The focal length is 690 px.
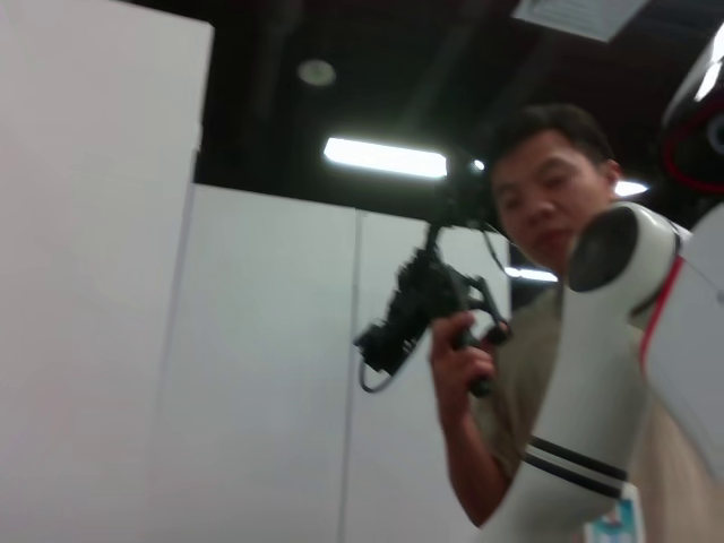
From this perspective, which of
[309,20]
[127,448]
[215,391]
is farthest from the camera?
[309,20]

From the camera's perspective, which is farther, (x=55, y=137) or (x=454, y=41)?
(x=454, y=41)

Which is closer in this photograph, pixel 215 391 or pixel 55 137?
pixel 55 137

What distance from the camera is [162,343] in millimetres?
796

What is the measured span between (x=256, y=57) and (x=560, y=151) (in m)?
2.83

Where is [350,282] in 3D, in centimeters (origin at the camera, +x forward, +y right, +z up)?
(146.6, -0.9, -1.5)

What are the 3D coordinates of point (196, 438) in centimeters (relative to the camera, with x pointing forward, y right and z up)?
(124.3, -28.4, -29.4)

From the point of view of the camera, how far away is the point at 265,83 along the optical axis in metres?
3.59

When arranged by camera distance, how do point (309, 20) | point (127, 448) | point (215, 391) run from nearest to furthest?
point (127, 448)
point (215, 391)
point (309, 20)

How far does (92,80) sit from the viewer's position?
88.9 centimetres

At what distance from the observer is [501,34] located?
10.760 feet

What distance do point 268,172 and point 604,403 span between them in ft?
12.96

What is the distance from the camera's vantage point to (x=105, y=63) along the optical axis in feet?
2.97

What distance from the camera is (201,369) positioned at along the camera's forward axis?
129.9 centimetres

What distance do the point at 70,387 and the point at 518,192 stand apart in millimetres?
576

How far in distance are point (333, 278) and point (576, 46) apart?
8.046ft

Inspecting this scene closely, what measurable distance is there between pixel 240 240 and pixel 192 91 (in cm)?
54.3

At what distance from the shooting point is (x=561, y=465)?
48.3cm

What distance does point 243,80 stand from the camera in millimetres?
3588

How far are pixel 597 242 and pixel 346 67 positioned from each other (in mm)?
3205

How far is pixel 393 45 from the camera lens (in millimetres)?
3380

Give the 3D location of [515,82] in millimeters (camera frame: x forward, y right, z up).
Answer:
(3583, 832, 1000)

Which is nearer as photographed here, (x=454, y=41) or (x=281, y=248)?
(x=281, y=248)
